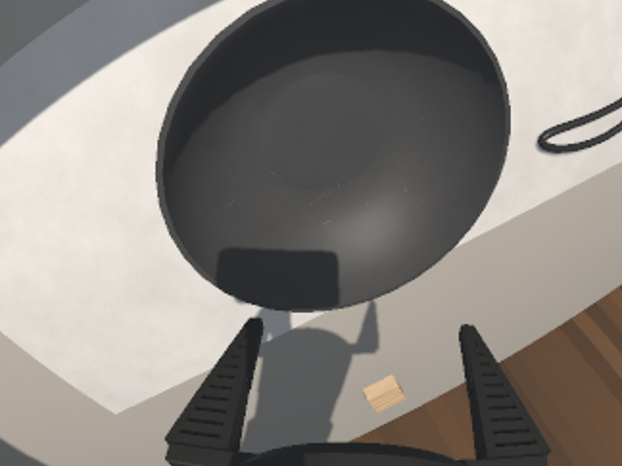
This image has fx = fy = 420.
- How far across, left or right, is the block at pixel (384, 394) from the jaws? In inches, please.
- right by 0.6 in
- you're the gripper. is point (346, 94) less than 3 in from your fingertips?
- no
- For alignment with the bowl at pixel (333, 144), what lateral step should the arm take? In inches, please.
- left by 0.7 in
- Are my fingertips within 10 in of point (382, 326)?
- yes
